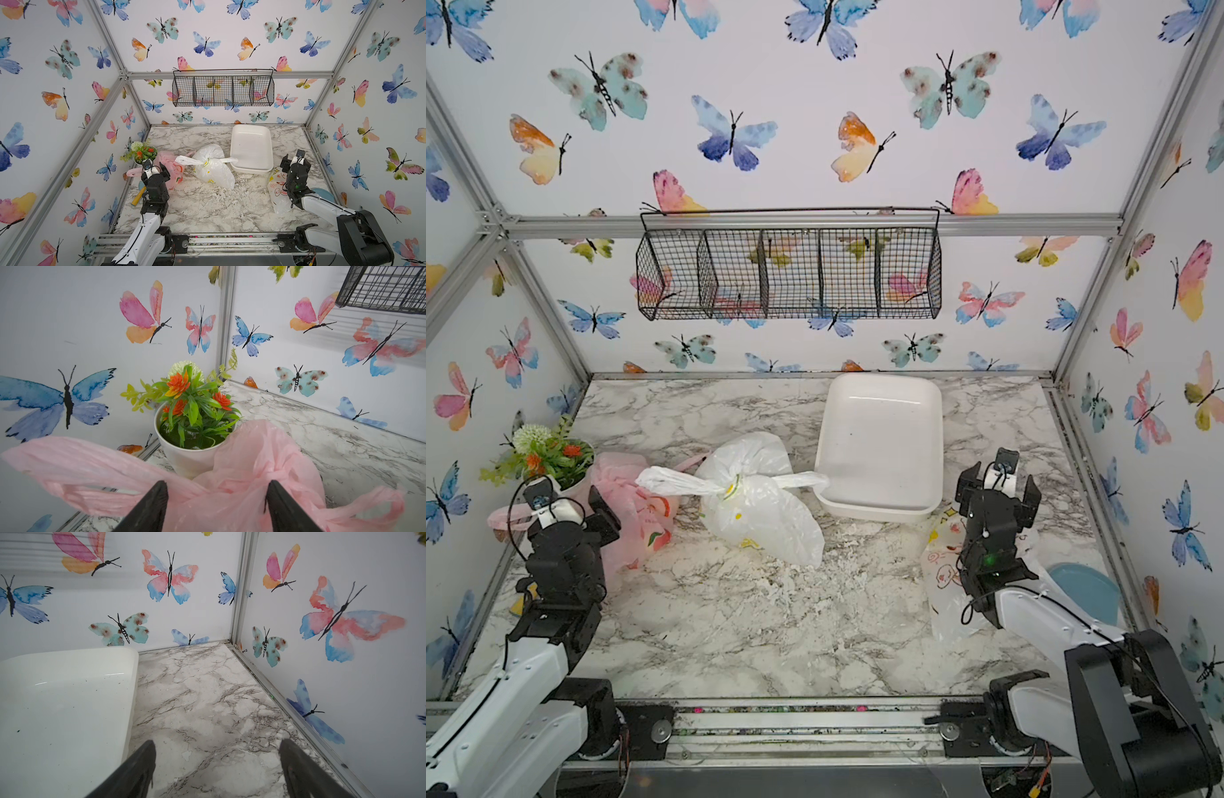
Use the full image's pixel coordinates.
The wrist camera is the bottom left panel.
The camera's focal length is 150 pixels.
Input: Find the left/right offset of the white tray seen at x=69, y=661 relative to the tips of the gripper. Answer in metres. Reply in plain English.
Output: For the fingers to line up with the white tray seen at x=69, y=661, the hand should shift 0.316 metres to the left.
